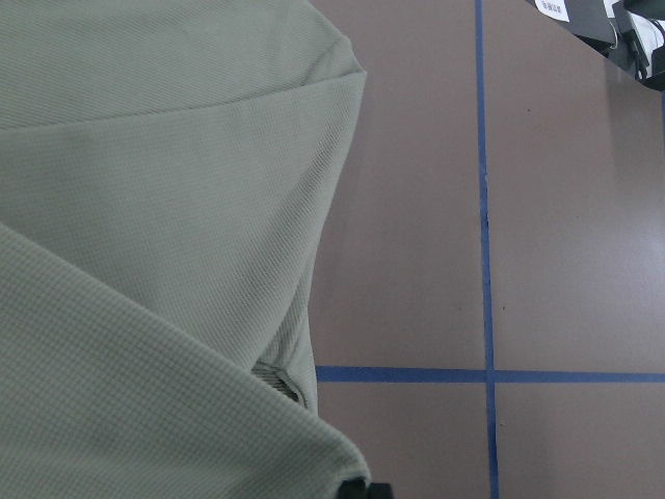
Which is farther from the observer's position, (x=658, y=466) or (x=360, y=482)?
(x=658, y=466)

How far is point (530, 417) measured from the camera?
0.42 metres

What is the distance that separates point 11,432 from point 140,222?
0.12 meters

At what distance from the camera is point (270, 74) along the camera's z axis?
32.3cm

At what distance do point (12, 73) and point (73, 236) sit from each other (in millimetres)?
85

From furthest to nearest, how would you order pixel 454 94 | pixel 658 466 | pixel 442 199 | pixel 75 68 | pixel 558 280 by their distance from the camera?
pixel 658 466, pixel 558 280, pixel 454 94, pixel 442 199, pixel 75 68

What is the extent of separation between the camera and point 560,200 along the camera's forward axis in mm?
504

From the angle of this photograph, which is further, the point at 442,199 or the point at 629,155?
the point at 629,155

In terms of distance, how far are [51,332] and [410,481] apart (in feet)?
0.84

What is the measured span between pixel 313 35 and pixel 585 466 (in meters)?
0.45

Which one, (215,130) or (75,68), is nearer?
(75,68)

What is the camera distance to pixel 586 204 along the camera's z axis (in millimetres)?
533

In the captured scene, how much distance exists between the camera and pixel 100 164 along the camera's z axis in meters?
0.25

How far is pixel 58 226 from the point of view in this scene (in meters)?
0.23

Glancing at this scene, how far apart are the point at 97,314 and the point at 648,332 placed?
0.61 m

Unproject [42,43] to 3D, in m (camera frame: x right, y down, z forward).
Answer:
(-0.149, -0.107, 0.246)

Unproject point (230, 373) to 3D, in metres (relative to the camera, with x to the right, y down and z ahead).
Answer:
(-0.036, 0.042, 0.168)

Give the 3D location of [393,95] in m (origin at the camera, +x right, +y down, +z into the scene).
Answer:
(0.048, -0.126, 0.388)

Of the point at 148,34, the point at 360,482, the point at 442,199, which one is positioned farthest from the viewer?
the point at 442,199

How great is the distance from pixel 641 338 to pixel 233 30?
54.1 cm

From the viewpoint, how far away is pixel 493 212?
43.6cm

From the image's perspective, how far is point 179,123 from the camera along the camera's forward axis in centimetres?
27.8

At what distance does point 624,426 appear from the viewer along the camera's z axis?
0.50 m
